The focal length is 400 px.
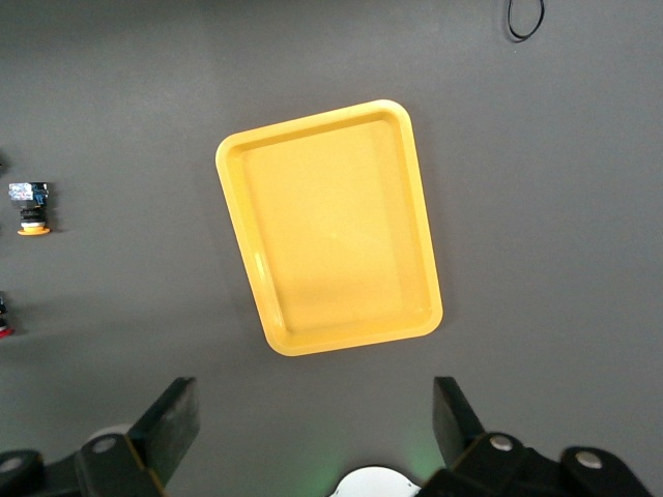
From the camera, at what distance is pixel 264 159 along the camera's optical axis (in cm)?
56.3

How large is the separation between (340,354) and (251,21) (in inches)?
19.45

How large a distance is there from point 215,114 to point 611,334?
0.656 metres

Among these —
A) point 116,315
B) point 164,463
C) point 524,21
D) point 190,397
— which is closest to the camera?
point 164,463

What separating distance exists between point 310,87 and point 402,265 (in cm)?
27.9

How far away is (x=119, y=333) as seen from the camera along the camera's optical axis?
662 millimetres

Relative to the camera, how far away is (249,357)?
0.651 meters

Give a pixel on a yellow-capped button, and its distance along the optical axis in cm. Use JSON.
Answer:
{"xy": [28, 207], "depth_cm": 59.1}

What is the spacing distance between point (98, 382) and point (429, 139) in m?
0.675

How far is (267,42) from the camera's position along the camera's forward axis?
1.726 ft

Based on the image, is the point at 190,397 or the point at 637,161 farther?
the point at 637,161

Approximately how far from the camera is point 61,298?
2.145ft

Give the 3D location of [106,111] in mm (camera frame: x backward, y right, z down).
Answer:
(-569, -327, -199)

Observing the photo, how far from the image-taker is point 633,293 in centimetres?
56.8

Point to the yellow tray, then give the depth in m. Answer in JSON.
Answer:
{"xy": [243, 156], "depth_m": 0.564}

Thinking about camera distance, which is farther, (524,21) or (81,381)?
(81,381)

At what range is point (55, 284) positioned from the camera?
648 mm

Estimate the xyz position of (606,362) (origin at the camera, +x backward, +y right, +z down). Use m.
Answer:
(-0.599, 0.411, 0.170)

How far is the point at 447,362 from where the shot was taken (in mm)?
623
